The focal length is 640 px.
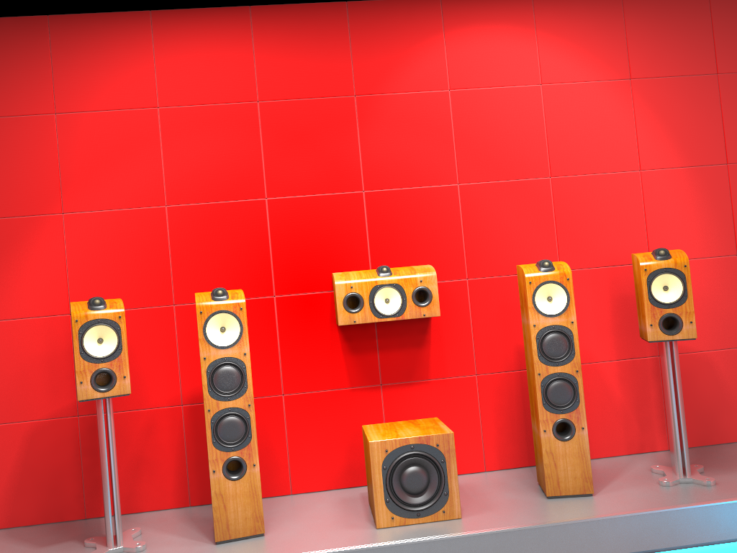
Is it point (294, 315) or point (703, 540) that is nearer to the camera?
point (703, 540)

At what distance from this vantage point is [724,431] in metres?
3.42

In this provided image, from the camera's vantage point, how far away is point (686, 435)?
2.87 m

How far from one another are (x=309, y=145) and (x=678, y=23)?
83.9 inches

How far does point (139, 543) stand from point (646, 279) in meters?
2.47

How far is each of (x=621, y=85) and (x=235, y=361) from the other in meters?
2.49

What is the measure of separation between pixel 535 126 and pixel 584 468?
1.75 meters

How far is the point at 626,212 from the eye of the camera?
3.42 metres

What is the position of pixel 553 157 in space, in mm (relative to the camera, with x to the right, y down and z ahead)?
(986, -634, 3395)

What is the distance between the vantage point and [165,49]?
3.23 metres

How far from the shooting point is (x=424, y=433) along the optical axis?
8.87 ft

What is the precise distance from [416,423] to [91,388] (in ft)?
4.61

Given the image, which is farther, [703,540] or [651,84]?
[651,84]

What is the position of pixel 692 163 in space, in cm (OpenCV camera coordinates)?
(176, -62, 347)

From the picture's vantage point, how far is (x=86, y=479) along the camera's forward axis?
3.11m

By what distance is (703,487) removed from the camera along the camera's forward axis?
2.77 m

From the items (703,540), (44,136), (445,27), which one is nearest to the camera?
(703,540)

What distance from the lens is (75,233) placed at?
316cm

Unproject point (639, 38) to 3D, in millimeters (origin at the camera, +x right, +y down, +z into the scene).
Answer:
(1472, -1292, 3467)

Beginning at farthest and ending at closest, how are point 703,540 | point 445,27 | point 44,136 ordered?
point 445,27
point 44,136
point 703,540

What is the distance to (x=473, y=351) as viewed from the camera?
3.31 m

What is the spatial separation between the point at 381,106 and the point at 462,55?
20.3 inches
